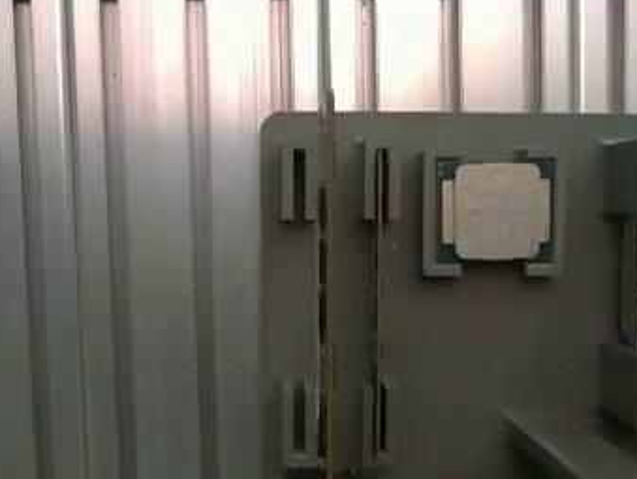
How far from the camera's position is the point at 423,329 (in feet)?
1.137

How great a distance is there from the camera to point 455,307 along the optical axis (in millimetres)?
347

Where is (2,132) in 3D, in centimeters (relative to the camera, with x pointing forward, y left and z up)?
(33.7, 14.6, 4.9)

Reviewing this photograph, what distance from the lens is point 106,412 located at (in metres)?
0.344

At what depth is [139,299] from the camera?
13.53 inches

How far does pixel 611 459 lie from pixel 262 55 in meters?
0.228

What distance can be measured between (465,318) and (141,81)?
0.186m

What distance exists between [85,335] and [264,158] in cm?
11.8

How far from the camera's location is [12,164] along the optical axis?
1.107 ft

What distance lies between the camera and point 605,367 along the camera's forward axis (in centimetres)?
34.8

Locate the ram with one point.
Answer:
[326, 312]

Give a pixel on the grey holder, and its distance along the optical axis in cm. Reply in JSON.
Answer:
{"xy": [497, 355], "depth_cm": 35.0}

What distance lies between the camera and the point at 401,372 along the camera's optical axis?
34.7cm

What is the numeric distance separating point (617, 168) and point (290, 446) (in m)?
0.192

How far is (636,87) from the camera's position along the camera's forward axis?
1.175ft

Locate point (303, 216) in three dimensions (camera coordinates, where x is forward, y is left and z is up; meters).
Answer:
(0.326, 0.007, 0.010)
